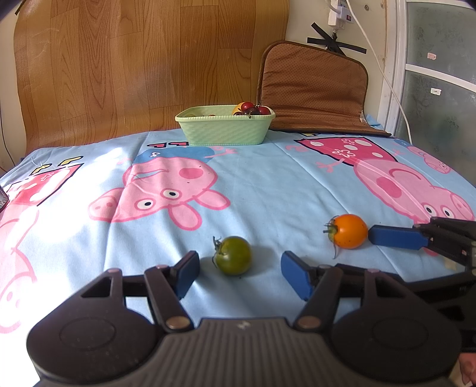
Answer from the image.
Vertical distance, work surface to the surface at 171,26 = 24.5 cm
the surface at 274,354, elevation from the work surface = 7.4 cm
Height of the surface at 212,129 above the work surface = 2.7 cm
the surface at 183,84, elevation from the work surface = 9.0 cm
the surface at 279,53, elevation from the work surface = 17.5 cm
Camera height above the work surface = 13.0 cm
